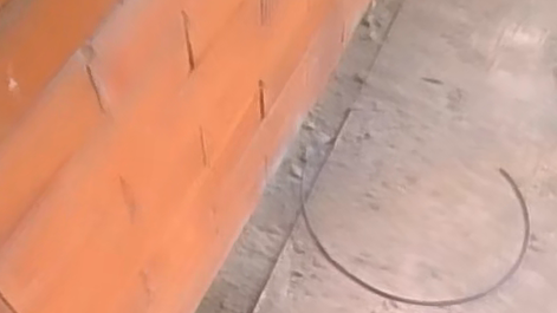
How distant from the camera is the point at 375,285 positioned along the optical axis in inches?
32.26

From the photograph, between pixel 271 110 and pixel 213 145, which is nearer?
pixel 213 145

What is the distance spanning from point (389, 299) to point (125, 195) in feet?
1.175

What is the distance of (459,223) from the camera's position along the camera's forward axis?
86.2cm

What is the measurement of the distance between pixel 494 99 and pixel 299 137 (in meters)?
0.247

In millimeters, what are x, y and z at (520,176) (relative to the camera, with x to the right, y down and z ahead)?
(277, 24, 905)

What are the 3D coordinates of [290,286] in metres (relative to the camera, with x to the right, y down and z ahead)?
(0.012, 0.140, 0.823)

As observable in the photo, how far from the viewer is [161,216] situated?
638 mm

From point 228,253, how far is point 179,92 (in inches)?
11.97

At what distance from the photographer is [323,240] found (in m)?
0.855

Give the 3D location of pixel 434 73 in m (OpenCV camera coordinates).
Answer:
(0.198, -0.105, 1.005)

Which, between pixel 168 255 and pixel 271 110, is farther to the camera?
pixel 271 110

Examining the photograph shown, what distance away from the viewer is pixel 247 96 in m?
0.747

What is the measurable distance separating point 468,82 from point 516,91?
58 millimetres

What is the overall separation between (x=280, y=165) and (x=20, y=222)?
51.5cm

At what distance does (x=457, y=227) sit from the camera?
0.861 meters

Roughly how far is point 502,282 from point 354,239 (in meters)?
0.160

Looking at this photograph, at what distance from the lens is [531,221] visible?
86.9cm

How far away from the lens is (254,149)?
0.823 m

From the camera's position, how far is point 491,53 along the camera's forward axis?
102.2 centimetres
